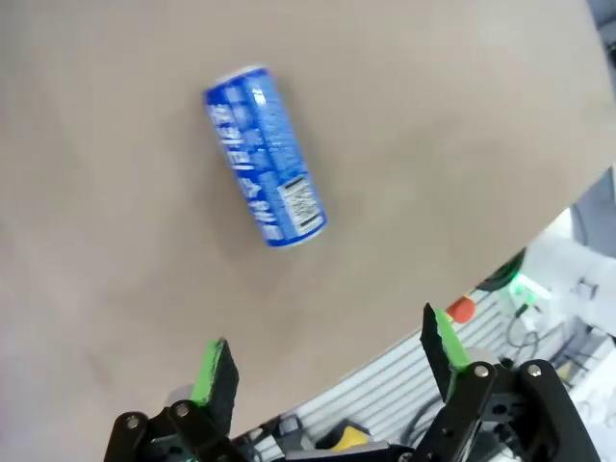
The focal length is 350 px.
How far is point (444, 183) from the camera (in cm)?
33.5
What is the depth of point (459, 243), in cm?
35.9
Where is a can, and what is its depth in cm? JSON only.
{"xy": [266, 157], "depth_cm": 23.6}
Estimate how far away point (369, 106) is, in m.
0.295
